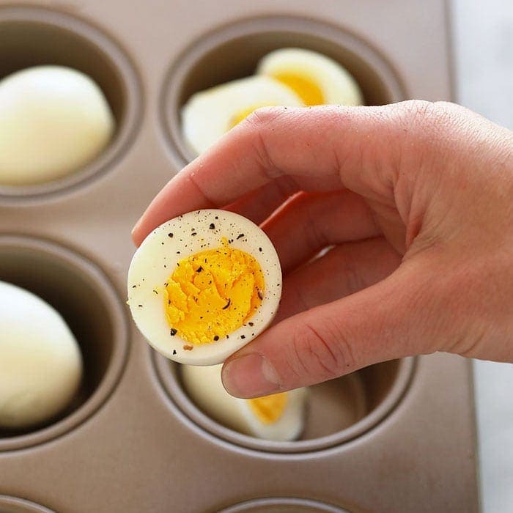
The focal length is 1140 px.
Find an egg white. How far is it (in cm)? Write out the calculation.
Position in the image: (180, 248)
Edge pixels: (146, 339), (249, 220)
Size in pixels = √((249 - 146)² + (339 - 220)²) = 157 px
Physical size ≈ 4.0 cm
Depth = focal length · physical size / size in pixels = 1140 · 4.0 / 157 = 29.0 cm
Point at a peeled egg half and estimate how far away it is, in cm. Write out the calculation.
Position in the image: (204, 286)
Edge pixels: (147, 340), (260, 230)
Size in pixels = √((260 - 147)² + (340 - 230)²) = 158 px
Physical size ≈ 4.0 cm
Depth = focal length · physical size / size in pixels = 1140 · 4.0 / 158 = 28.9 cm
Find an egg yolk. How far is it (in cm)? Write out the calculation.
Position in the image: (212, 294)
Edge pixels: (170, 332), (254, 259)
Size in pixels = √((254 - 170)² + (332 - 259)²) = 111 px
Physical size ≈ 2.9 cm
Depth = focal length · physical size / size in pixels = 1140 · 2.9 / 111 = 29.8 cm
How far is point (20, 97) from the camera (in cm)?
37.2
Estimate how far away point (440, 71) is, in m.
0.391
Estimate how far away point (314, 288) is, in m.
0.335
